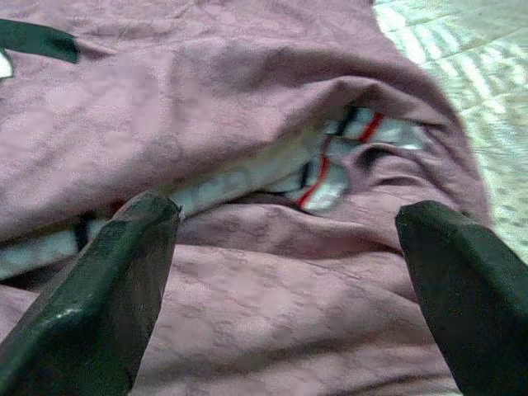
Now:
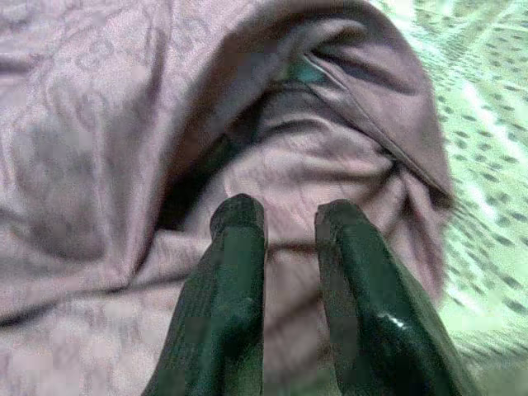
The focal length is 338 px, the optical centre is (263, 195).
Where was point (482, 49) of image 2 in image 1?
out of view
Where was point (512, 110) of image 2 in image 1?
out of view
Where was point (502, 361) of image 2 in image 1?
out of view
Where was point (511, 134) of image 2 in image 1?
out of view
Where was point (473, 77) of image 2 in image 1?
out of view
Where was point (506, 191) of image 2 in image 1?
out of view
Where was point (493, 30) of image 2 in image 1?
out of view
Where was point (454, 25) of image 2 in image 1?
out of view
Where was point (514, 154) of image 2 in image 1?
out of view
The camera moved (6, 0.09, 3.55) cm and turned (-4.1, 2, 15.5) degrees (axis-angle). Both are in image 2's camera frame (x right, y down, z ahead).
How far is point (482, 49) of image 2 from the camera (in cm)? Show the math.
Same point in image 1: out of view, so can't triangulate
Depth by eye ≈ 29.3 cm
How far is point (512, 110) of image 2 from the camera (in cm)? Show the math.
Same point in image 1: out of view, so can't triangulate
Depth by eye ≈ 24.0 cm
